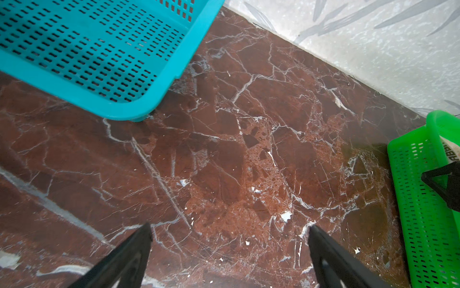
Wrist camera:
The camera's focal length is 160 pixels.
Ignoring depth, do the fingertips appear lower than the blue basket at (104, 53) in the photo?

Yes

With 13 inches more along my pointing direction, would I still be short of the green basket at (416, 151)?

No

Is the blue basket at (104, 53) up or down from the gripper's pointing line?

Up

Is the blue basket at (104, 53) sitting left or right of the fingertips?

Left

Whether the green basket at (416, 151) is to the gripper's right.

Yes

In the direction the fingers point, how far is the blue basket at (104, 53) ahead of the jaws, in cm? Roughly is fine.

Roughly 21 centimeters

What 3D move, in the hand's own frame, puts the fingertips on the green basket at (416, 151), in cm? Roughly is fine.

38 centimeters right, 7 centimeters down, 22 centimeters forward

